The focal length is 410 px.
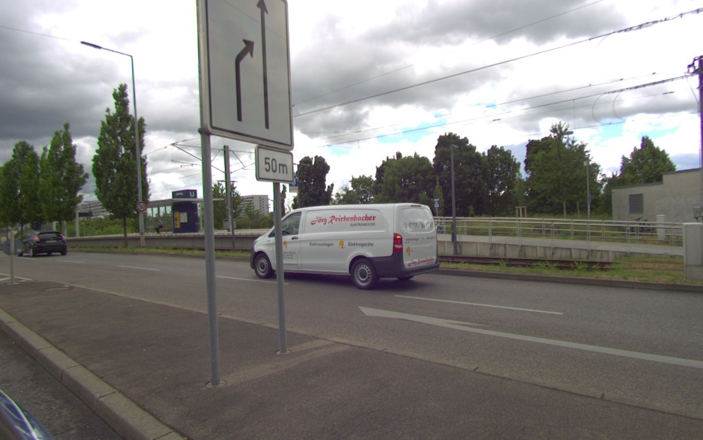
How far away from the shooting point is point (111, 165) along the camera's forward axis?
2515 cm

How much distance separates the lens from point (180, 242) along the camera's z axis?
3184 centimetres

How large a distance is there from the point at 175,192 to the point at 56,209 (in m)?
8.61

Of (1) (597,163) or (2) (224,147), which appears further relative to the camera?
(1) (597,163)

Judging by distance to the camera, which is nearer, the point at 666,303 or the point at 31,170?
the point at 666,303

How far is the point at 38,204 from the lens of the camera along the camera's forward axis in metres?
35.1

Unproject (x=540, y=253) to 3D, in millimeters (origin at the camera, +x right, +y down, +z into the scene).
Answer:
(7344, 1276, 15964)

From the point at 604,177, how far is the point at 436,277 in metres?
31.5

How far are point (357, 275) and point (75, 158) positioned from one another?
34097 millimetres

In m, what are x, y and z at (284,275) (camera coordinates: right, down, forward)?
(-1.72, 1.38, 10.52)

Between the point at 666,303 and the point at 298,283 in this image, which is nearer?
the point at 666,303

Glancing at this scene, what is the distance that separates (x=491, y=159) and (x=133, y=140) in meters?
35.2

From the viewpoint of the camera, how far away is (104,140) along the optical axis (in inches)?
1047

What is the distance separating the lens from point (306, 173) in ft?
190

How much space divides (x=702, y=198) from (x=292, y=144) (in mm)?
28076

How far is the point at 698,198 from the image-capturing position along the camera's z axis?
77.6ft

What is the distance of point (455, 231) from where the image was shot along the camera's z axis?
8761 millimetres

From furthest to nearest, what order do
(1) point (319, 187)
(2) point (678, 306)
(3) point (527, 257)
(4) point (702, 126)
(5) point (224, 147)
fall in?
(1) point (319, 187), (5) point (224, 147), (4) point (702, 126), (3) point (527, 257), (2) point (678, 306)

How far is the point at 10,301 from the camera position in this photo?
7731mm

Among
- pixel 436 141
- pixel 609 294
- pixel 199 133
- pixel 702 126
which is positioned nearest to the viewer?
pixel 199 133

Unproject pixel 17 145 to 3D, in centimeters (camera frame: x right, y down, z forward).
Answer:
(-3286, -708, 4026)

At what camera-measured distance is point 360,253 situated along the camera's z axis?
8.92m

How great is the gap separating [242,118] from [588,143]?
31.6 m
